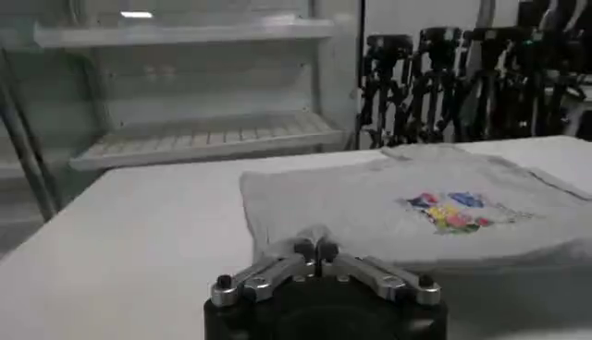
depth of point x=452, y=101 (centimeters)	143.8
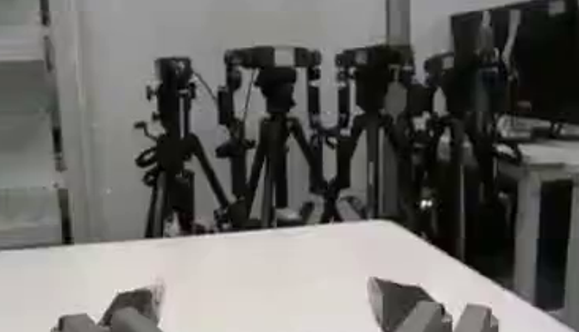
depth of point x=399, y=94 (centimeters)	141.2
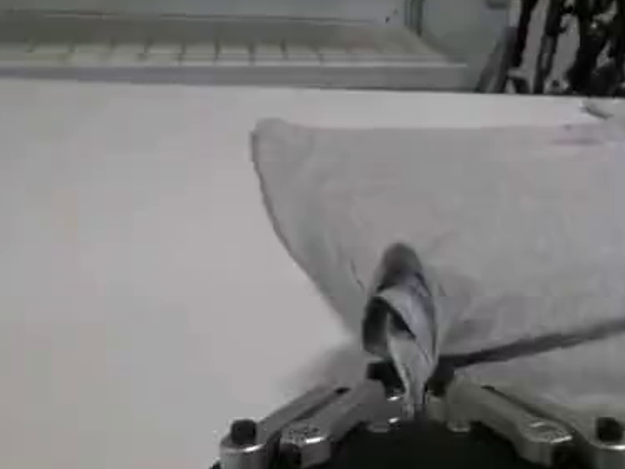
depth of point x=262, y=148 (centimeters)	42.9
